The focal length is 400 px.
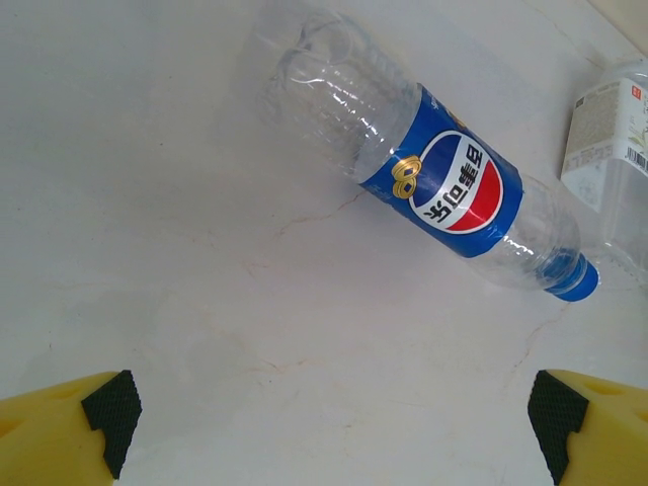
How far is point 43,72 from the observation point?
0.164m

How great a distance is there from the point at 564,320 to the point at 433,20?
0.237m

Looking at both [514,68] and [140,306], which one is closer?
[140,306]

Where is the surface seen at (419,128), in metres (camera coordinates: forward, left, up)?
(0.182, -0.043, 0.052)

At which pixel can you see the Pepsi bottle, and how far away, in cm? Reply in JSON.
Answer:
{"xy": [446, 187], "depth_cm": 19.0}

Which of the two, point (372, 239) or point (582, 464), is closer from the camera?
point (582, 464)

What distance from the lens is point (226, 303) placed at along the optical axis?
18.3cm

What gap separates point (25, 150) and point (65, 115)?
2.1cm

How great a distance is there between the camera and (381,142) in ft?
0.586

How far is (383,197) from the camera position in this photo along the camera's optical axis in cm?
19.8

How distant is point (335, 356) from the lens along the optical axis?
0.669 feet

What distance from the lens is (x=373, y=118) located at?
17.7 centimetres

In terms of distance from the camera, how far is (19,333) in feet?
0.482

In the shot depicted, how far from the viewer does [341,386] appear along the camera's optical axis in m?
0.203

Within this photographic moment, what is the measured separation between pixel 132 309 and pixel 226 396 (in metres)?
0.056

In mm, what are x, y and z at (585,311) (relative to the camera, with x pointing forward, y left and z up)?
(306, -202, -53)

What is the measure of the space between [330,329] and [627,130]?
0.263m

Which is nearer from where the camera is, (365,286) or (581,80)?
(365,286)
